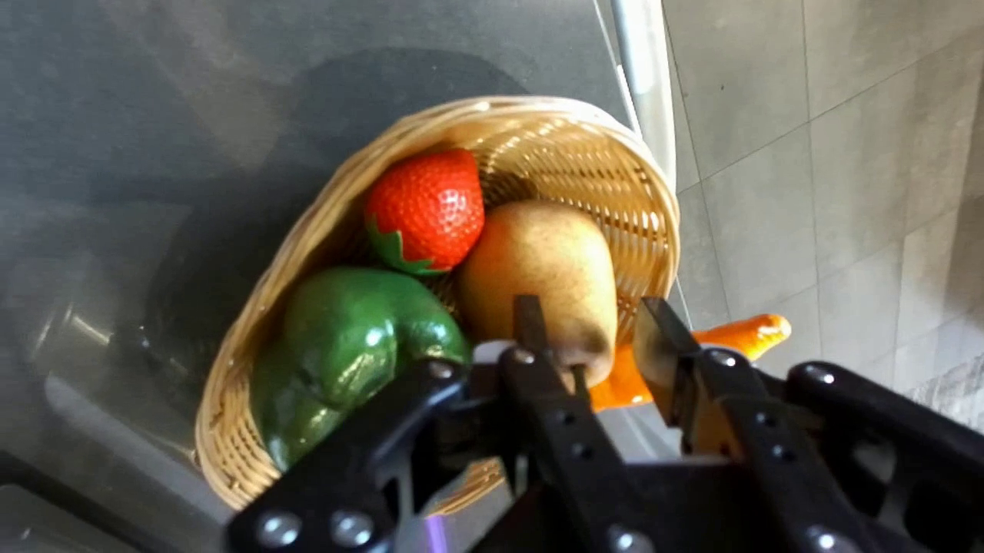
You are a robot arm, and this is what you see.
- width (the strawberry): 4.2cm
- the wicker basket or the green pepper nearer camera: the green pepper
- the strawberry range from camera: 19.0cm
